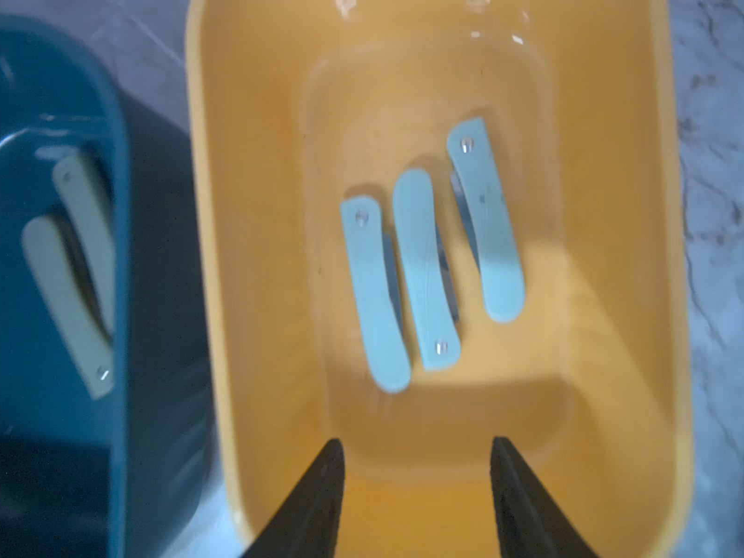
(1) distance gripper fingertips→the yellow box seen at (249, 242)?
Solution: ~10.0 cm.
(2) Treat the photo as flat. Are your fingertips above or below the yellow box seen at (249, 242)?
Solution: Below.
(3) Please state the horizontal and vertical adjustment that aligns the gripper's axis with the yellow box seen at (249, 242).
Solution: Left: 7.0 cm, then up: 4.2 cm.
